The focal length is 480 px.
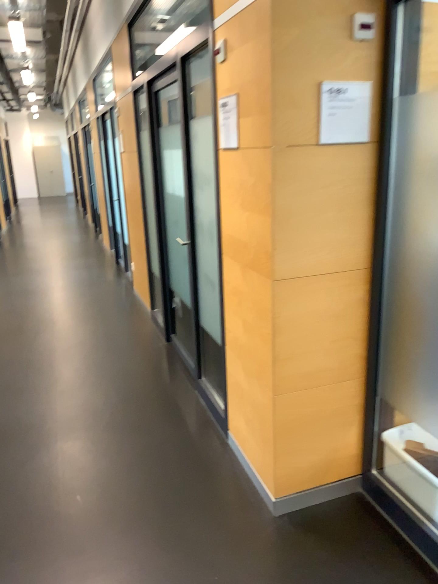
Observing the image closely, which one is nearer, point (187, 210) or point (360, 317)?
point (360, 317)

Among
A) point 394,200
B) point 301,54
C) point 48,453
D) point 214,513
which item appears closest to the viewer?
point 301,54

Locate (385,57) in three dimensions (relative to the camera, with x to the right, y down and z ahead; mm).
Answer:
(611, -834, 1769)

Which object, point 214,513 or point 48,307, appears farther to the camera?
point 48,307

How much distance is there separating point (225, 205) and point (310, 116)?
0.71 m

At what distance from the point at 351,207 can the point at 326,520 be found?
1.34 meters

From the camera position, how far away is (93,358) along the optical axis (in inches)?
149

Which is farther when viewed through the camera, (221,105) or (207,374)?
(207,374)

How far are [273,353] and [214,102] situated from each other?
119 cm

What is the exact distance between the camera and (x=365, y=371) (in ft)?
6.96

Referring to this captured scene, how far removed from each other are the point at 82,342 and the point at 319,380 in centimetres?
259

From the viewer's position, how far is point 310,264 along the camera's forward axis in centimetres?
189

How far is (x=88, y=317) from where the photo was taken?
4.69 meters

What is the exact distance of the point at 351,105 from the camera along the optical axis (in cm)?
176

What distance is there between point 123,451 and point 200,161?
167 cm

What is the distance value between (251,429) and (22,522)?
1101 mm

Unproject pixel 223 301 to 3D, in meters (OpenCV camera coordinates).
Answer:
(0.03, 0.08, 2.54)

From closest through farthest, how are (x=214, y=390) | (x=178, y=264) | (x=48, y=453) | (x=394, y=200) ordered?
(x=394, y=200), (x=48, y=453), (x=214, y=390), (x=178, y=264)

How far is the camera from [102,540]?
6.66ft

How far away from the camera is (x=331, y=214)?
6.11 ft

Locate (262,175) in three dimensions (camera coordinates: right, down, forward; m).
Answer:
(0.17, -0.42, 1.87)

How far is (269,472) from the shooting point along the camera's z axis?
2.21 m

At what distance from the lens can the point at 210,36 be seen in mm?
2326
